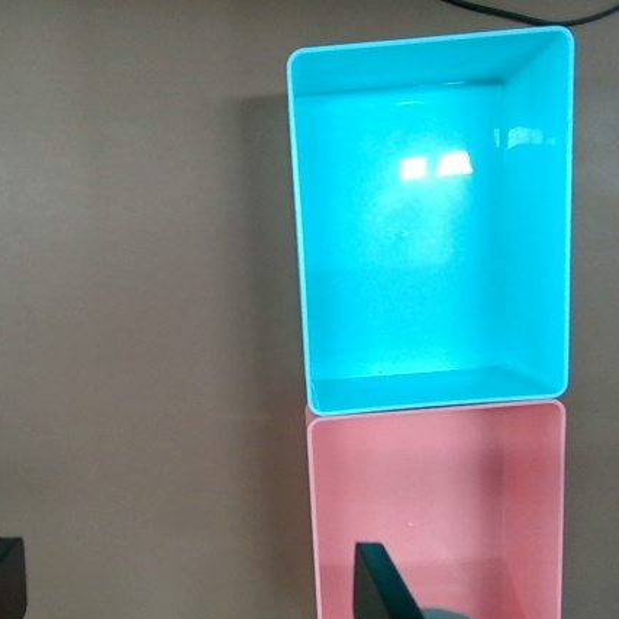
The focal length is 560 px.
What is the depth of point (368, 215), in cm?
59.0
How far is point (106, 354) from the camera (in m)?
0.614
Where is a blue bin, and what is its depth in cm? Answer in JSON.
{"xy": [432, 144], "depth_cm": 57.8}
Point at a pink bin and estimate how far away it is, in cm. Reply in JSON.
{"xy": [457, 486], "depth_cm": 63.5}
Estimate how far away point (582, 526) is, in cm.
63.9
